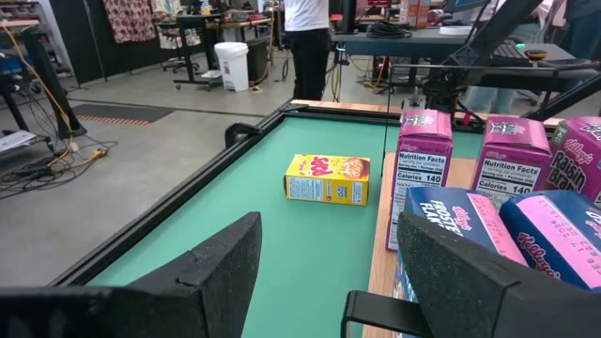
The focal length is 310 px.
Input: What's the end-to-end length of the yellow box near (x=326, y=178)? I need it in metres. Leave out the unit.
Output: 0.119
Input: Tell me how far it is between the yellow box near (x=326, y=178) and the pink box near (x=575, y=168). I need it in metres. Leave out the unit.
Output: 0.265
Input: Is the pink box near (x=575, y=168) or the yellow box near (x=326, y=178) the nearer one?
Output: pink box
